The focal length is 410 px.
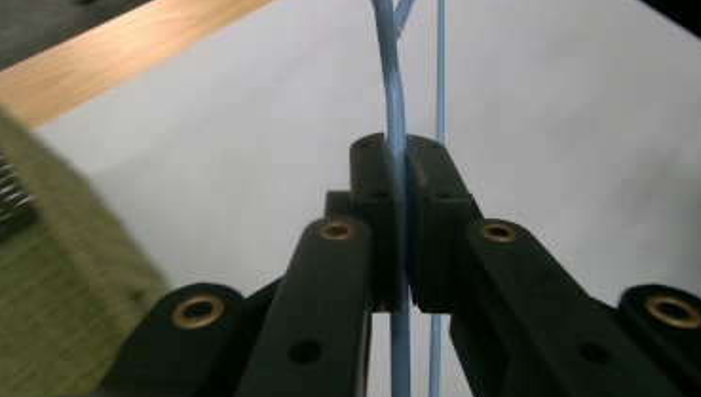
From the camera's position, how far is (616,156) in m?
0.388

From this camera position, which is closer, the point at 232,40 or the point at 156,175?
the point at 156,175

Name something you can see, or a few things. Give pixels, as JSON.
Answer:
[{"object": "hanger", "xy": [399, 162]}]

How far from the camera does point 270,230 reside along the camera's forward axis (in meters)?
0.333

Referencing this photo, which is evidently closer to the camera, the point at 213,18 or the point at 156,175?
the point at 156,175

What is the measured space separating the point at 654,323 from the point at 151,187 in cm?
35.3

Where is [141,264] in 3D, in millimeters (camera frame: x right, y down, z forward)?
(-142, 45, 284)

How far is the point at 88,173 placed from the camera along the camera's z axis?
34.3 centimetres

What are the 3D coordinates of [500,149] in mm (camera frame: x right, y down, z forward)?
(142, -46, 383)

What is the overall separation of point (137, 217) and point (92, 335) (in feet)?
0.297

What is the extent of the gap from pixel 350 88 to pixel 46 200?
10.43 inches

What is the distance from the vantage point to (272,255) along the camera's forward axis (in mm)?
324

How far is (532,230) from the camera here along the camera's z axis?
34.8cm

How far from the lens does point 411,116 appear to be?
39.1 centimetres

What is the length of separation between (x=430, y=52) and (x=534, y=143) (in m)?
0.143

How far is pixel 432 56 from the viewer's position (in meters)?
0.427

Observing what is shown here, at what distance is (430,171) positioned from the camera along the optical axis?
0.317ft

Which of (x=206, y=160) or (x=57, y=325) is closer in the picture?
(x=57, y=325)
